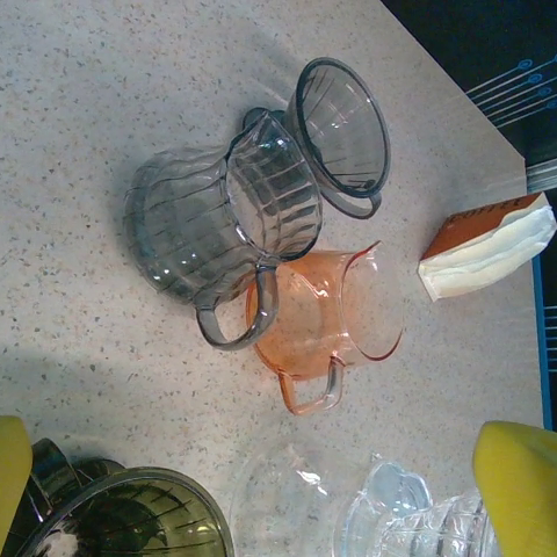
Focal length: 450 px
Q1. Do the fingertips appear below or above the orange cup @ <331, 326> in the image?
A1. Below

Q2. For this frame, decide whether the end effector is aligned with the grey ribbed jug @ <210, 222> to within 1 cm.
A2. No

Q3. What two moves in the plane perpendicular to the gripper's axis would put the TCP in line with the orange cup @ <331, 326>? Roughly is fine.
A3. Right: 5 cm, then down: 9 cm

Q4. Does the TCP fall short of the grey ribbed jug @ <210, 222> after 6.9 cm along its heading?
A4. Yes

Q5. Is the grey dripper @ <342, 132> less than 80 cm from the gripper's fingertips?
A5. Yes

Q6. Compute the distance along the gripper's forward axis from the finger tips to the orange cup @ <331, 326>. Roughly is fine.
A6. Approx. 18 cm

